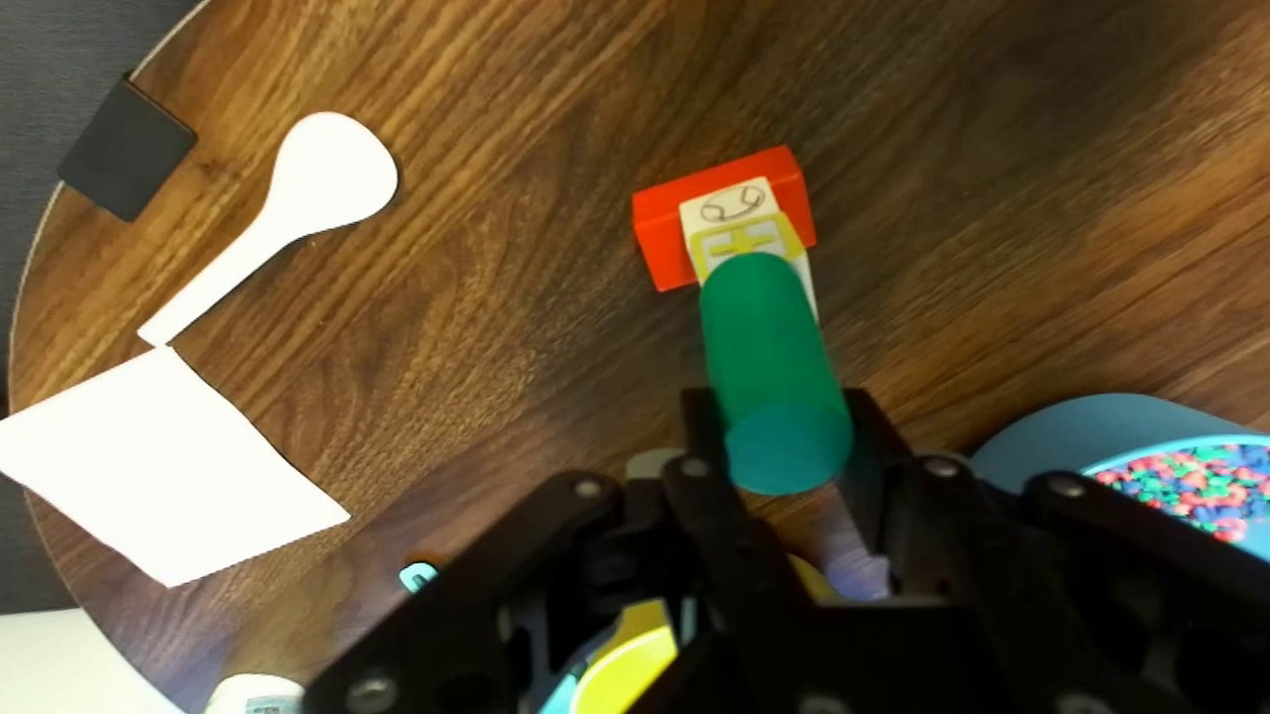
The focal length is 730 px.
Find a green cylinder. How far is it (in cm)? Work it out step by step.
Location: (769, 343)
Edge pixels: (711, 385), (829, 361)
Span in pixels = sqrt((829 - 711)**2 + (385 - 361)**2) = 120 px
Actual span ~ 2.7 cm
Depth = focal length * actual span / span in pixels = 730 * 2.7 / 120 = 16.4 cm
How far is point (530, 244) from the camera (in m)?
0.29
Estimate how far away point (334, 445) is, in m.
0.35
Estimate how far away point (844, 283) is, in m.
0.30
